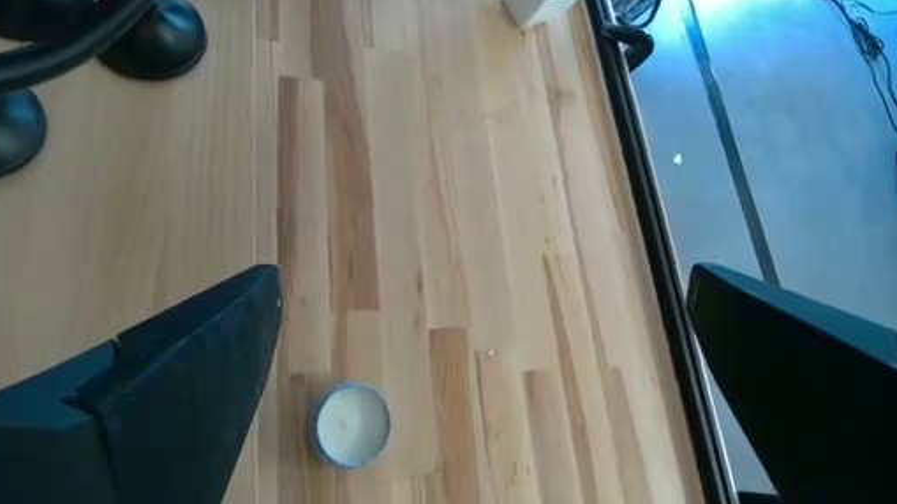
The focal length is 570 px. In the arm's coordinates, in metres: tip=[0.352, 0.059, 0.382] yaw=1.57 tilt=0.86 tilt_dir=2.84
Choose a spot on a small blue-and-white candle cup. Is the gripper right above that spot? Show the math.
Small blue-and-white candle cup: pixel (351, 432)
Going straight down, the gripper lands at: (290, 418)
Error right in the image: about 0.045 m
Error up in the image: about -0.010 m
Image right, in the arm's axes = (cos(yaw), sin(yaw)) = (cos(1.57), sin(1.57)) = (0.001, 1.000)
Image up, in the arm's axes = (-sin(yaw), cos(yaw)) = (-1.000, 0.001)
Move = error right * image right + error up * image up = 0.045 * (0.001, 1.000) + (-0.010) * (-1.000, 0.001) = (0.010, 0.045) m
New position = tip + move = (0.352, 0.059) + (0.010, 0.045) = (0.362, 0.104) m
Length of the move = sqrt(0.010^2 + 0.045^2) = 0.046 m
Lined up (within 0.02 m)? 0.046 >= 0.02, so no
